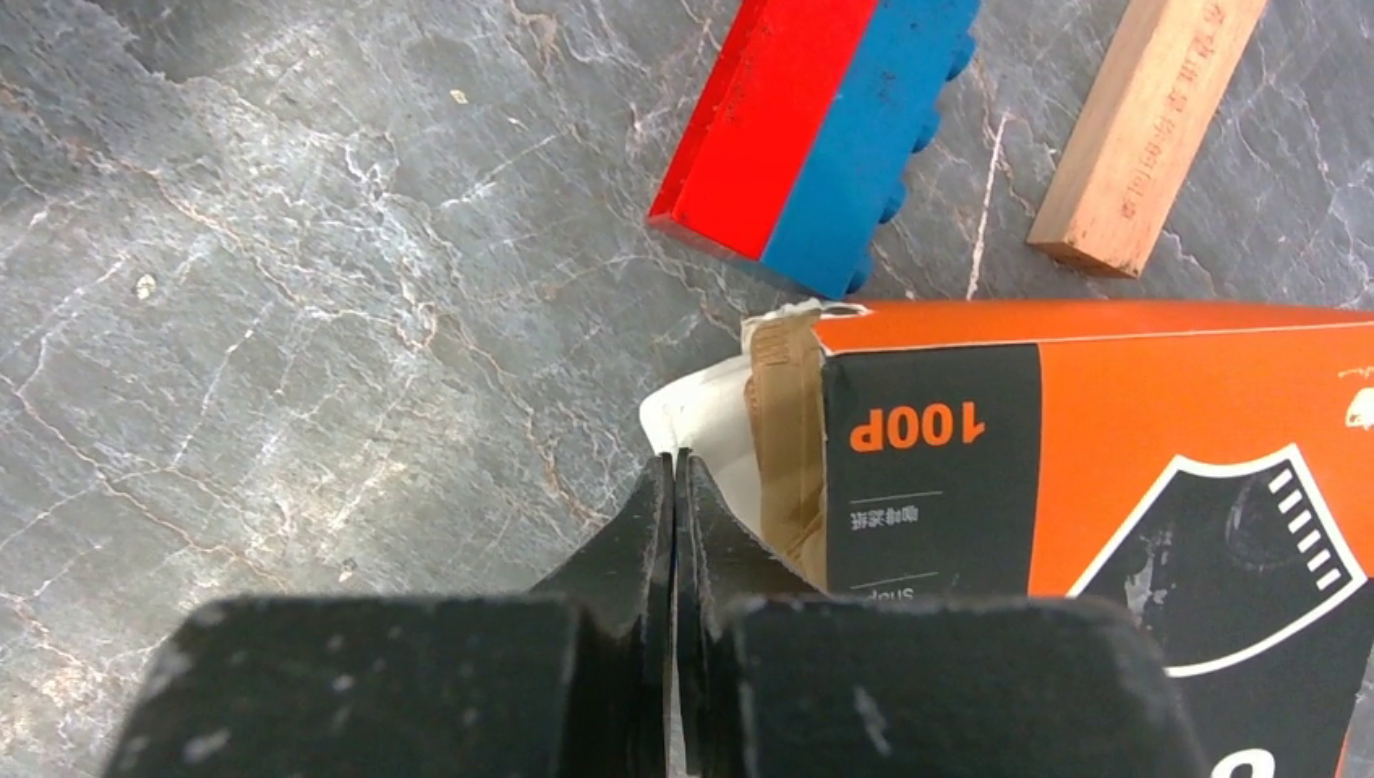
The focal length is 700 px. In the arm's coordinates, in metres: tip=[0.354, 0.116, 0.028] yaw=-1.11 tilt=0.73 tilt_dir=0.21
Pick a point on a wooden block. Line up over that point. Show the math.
Wooden block: pixel (1180, 39)
Spot straight below the gripper: (660, 448)
Gap right in the image ≈ 0.121 m
Gap up in the image ≈ 0.095 m
Image right, in the arm's axes = (cos(yaw), sin(yaw)) = (cos(-1.11), sin(-1.11)) = (0.445, -0.896)
Image up, in the arm's axes = (-sin(yaw), cos(yaw)) = (0.896, 0.445)
Move = gap right × image right + gap up × image up = 0.121 × (0.445, -0.896) + 0.095 × (0.896, 0.445) = (0.139, -0.066) m
Goal = tip + move = (0.354, 0.116) + (0.139, -0.066) = (0.493, 0.050) m
Length of the move = √(0.139² + (-0.066)²) = 0.154 m
Already lined up (within 0.02 m)? 0.154 ≥ 0.02, so no
